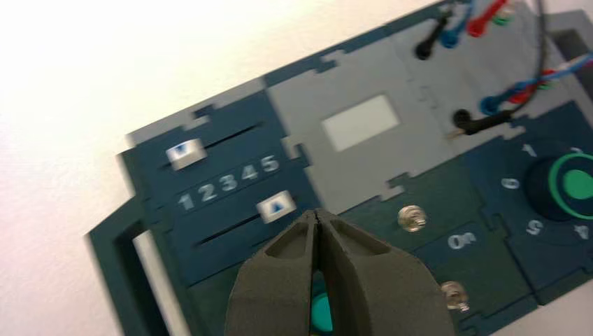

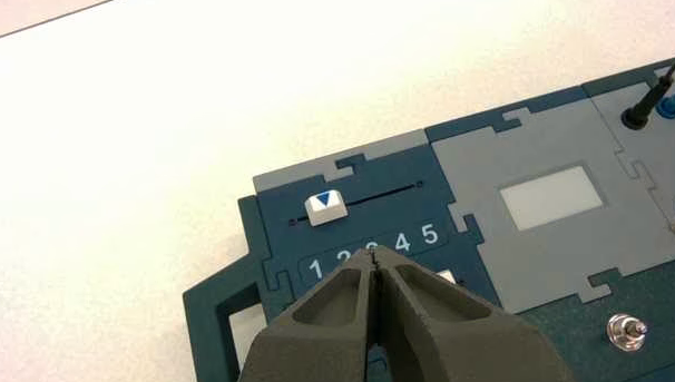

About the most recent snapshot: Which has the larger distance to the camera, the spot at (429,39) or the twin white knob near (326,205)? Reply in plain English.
Between the spot at (429,39) and the twin white knob near (326,205), the greater distance from the camera belongs to the spot at (429,39).

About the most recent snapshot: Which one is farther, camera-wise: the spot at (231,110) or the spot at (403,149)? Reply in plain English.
Between the spot at (231,110) and the spot at (403,149), the greater distance from the camera belongs to the spot at (231,110).

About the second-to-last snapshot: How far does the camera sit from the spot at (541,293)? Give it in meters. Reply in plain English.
The z-distance from the camera to the spot at (541,293) is 0.194 m.

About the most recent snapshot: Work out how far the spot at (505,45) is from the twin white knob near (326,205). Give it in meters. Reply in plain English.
The actual distance between the spot at (505,45) and the twin white knob near (326,205) is close to 0.253 m.

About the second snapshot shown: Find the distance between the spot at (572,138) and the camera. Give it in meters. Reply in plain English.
In camera coordinates, the spot at (572,138) has a depth of 0.264 m.

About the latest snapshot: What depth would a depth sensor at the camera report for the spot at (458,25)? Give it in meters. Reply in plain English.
Along the camera's viewing axis, the spot at (458,25) is 0.408 m out.

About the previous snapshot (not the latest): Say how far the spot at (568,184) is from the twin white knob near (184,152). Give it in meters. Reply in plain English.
distance from the spot at (568,184) to the twin white knob near (184,152) is roughly 0.239 m

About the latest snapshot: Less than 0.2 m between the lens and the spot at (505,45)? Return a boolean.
false

